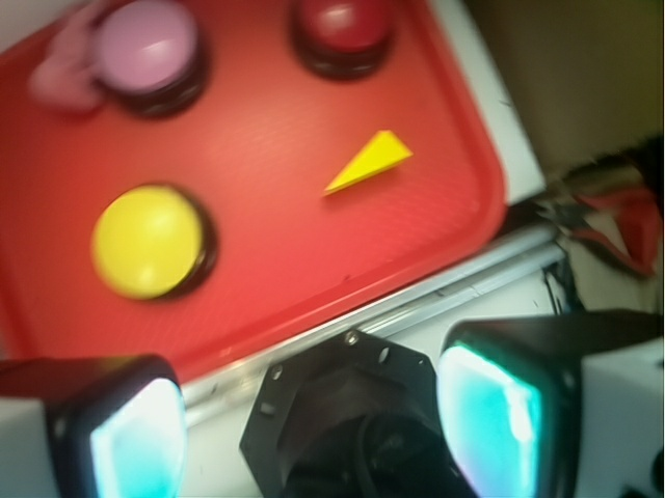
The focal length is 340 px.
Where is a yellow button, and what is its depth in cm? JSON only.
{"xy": [144, 240], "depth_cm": 22.8}
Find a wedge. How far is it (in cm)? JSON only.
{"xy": [369, 164], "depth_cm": 24.5}
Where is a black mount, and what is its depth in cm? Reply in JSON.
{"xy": [343, 416], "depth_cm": 19.4}
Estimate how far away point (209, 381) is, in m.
0.256
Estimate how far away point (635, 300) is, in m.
0.271
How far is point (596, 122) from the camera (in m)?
0.238
